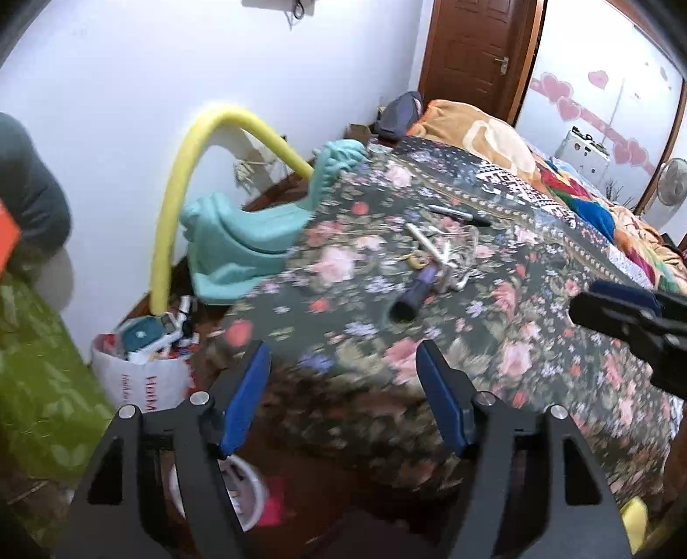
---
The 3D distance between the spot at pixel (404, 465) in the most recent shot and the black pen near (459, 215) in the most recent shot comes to 38 centimeters.
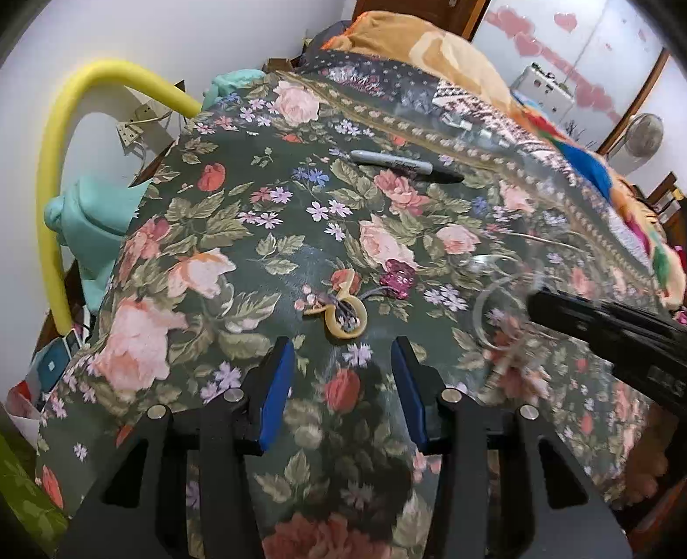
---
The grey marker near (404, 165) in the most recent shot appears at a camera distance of 23 centimeters.
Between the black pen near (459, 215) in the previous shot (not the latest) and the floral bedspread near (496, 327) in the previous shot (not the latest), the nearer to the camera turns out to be the floral bedspread.
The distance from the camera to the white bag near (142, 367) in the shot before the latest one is 44 centimeters.
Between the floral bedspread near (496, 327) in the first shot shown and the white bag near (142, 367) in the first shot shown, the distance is 64 centimeters.
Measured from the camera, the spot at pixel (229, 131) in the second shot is 19 centimeters away.
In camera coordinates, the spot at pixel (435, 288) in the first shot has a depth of 31 centimeters.
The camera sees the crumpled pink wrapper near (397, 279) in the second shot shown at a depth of 17 centimeters.
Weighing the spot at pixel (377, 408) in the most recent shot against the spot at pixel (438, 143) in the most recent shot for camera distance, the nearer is the spot at pixel (377, 408) in the most recent shot.
